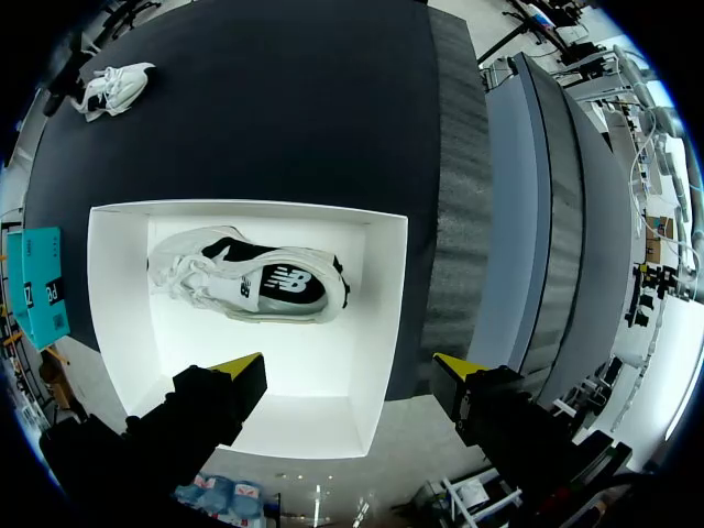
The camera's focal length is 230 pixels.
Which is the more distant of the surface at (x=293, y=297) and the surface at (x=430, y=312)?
The farther one is the surface at (x=430, y=312).
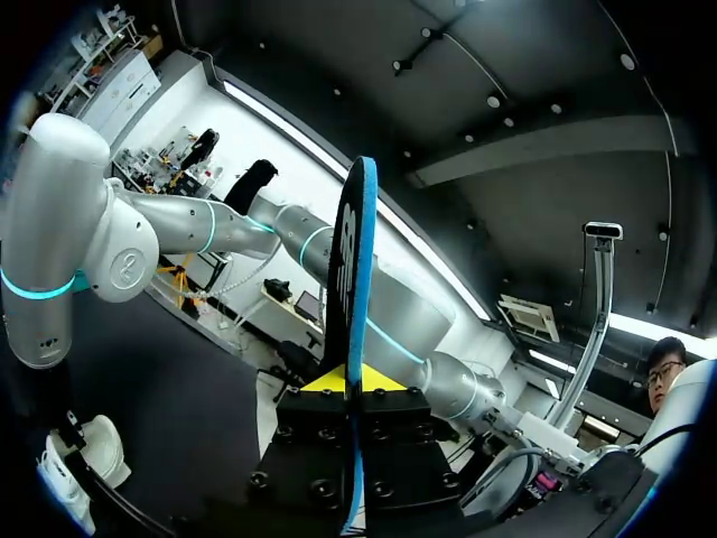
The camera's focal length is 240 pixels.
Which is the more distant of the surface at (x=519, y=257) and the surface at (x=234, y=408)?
The farther one is the surface at (x=519, y=257).
